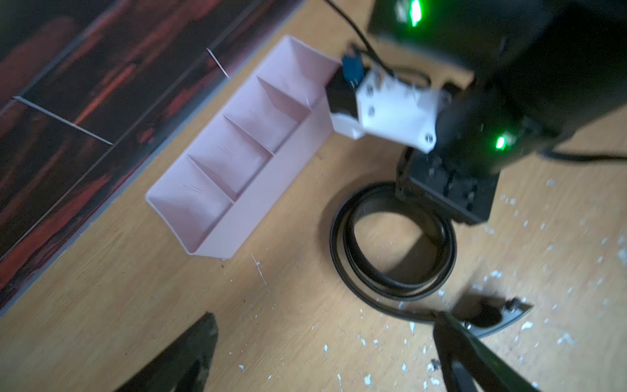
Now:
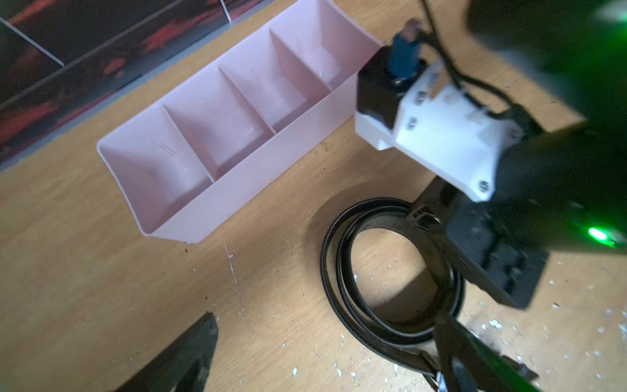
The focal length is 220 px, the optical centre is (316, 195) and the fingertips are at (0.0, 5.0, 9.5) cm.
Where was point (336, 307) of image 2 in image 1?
[348, 285]
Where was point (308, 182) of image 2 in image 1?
[311, 189]
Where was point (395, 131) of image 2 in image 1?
[360, 119]
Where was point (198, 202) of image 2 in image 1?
[225, 221]
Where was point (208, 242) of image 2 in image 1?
[238, 255]
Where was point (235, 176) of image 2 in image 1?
[250, 196]
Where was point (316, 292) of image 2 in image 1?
[332, 278]
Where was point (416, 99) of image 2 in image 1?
[367, 92]
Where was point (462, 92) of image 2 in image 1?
[396, 79]
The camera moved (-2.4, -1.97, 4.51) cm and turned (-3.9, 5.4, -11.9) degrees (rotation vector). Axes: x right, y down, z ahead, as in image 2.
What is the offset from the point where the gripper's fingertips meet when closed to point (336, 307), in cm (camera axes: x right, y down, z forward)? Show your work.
In image 1: (348, 285)
Lens distortion: small
Corrected for the turn = (348, 285) rotated by (3.9, -5.4, 11.9) degrees = (310, 270)
Parallax in y = 270 - 307 = -37 px
Pixels from centre = 270 - 195 = 75 px
Depth = (focal length * move down - pixels from centre * move ahead) / parallax = (220 * (-1.97) - 75 * 4.51) / (-37) = (-433.4 - 338.25) / (-37) = -771.65 / (-37) = 20.9 cm
Right of the camera ~ 1.9 cm
Down from the camera ~ 10.0 cm
Offset = (right, down, depth) - fingertips = (1.9, 10.0, 20.9) - (0.0, 5.0, 9.5) = (1.9, 5.0, 11.4) cm
Between the fingers? no
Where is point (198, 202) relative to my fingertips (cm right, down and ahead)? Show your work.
In image 1: (225, 221)
Lens distortion: small, but non-square pixels can throw off triangulation
Depth ~ 20.3 cm
Right of the camera = (x - centre x) * depth / focal length = (198 - 316) * 20.3 / 220 = -10.9 cm
Down from the camera = (y - centre y) * depth / focal length = (202 - 195) * 20.3 / 220 = 0.6 cm
Offset = (right, down, depth) - fingertips = (-10.9, 0.6, 20.3) - (0.0, 5.0, 9.5) = (-10.9, -4.4, 10.8) cm
Between the fingers? no
